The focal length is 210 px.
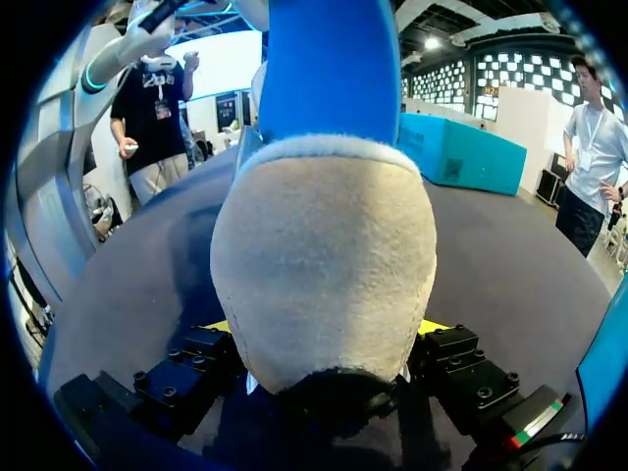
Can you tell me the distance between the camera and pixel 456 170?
13.82 inches

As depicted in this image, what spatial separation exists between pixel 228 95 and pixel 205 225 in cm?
498.5

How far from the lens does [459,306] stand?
14.1cm

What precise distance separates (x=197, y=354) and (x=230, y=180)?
0.414 metres

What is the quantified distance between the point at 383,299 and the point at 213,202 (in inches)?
13.11

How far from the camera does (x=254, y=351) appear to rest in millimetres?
56

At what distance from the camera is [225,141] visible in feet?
12.143

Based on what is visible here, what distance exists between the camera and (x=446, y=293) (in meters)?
0.154

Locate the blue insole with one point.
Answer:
(329,79)

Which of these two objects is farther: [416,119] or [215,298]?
[416,119]

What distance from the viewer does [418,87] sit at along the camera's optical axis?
15.393 feet

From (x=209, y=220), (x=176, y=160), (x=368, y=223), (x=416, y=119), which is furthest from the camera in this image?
(x=176, y=160)

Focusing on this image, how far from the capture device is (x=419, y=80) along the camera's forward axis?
4.543m

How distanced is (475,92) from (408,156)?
622.5 cm

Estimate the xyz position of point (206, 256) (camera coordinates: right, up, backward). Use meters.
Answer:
(-0.129, -0.016, -0.192)

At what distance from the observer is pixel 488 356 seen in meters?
0.099

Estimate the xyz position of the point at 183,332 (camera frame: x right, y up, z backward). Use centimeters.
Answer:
(-11.1, -7.0, -11.8)

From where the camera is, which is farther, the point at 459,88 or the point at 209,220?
the point at 459,88
